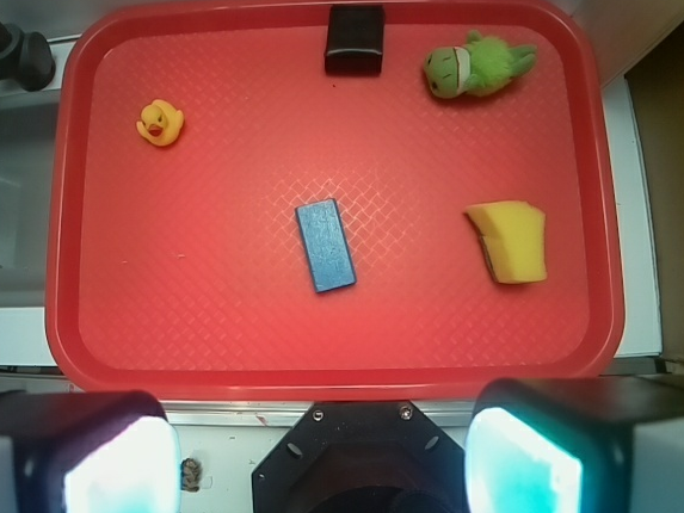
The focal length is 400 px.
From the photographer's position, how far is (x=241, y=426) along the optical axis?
0.276 m

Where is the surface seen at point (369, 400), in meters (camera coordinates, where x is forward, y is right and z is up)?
(0.270, 0.019, -0.100)

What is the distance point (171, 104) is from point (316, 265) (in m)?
0.176

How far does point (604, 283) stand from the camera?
28.9 cm

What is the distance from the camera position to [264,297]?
0.286 meters

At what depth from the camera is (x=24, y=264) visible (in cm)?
28.8

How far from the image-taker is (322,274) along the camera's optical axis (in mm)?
279

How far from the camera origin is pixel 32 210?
294 millimetres

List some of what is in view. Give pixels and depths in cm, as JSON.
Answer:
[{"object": "blue block", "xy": [325, 246], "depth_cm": 28.2}]

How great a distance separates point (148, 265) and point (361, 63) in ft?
0.725

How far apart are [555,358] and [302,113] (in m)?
0.263

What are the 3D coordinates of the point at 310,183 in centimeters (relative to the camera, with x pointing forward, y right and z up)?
(29.9, -2.3, 5.5)

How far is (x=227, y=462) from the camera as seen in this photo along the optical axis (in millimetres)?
272

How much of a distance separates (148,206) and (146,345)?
0.105 metres

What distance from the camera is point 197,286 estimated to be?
0.285 meters
